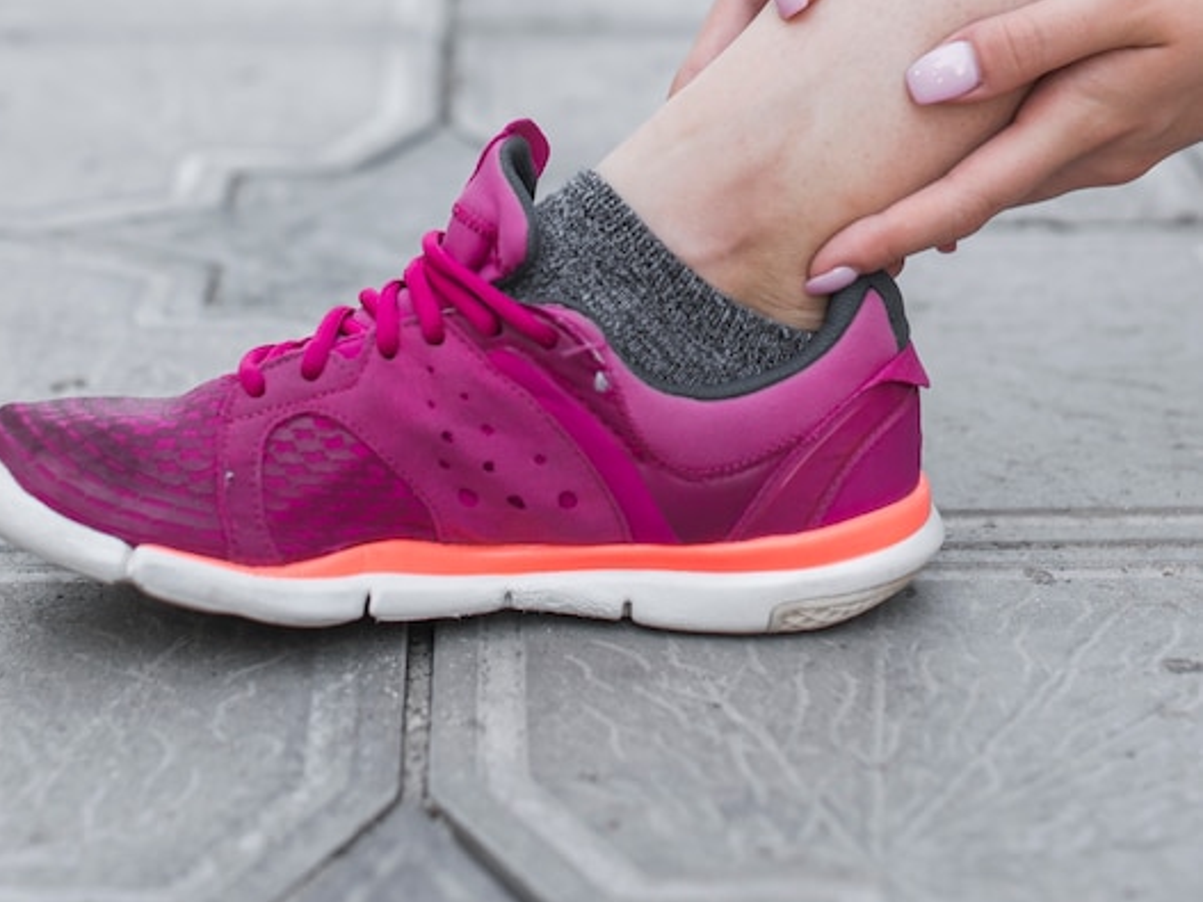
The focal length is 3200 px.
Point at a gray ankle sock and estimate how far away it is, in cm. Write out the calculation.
Pixel: (644, 295)
Opposite edges: (537, 222), (765, 371)
Size in pixels = √((765 - 537)² + (371 - 222)²) = 272 px
Actual size ≈ 7.5 cm
Depth = focal length · actual size / size in pixels = 3200 · 7.5 / 272 = 88.2 cm
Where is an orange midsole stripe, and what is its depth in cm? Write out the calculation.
Pixel: (603, 560)
Opposite edges: (165, 553), (925, 519)
Size in pixels = √((925 - 165)² + (553 - 519)²) = 761 px
Actual size ≈ 20.8 cm
Depth = focal length · actual size / size in pixels = 3200 · 20.8 / 761 = 87.5 cm
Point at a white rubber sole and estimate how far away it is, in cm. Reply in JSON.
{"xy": [437, 590], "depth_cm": 87.2}
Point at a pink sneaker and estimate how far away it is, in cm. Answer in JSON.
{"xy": [487, 460], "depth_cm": 86.7}
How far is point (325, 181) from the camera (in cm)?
122.8
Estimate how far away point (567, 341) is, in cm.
85.6
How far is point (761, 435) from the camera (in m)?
0.86
